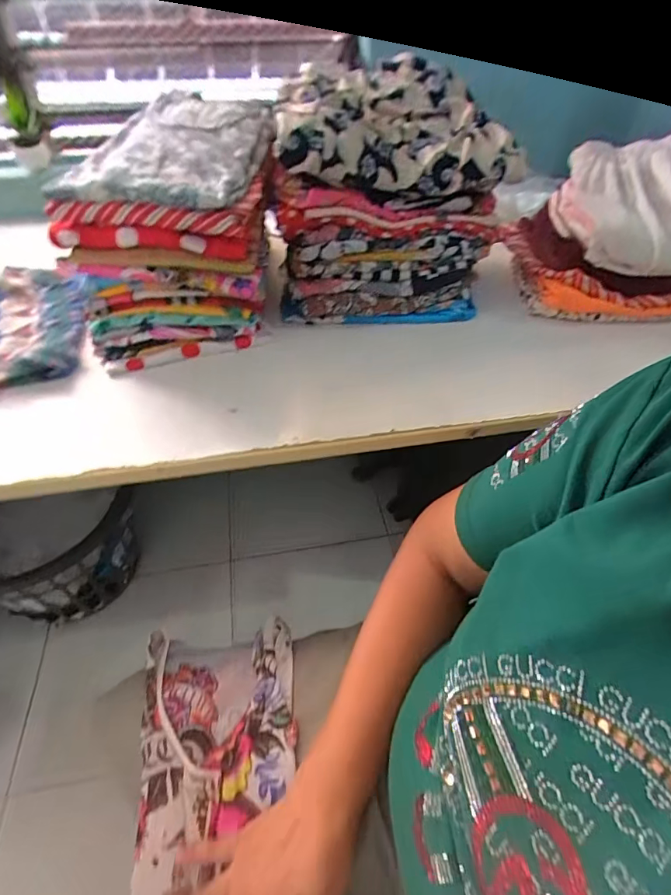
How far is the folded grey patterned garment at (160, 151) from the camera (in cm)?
48.7
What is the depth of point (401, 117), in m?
0.489
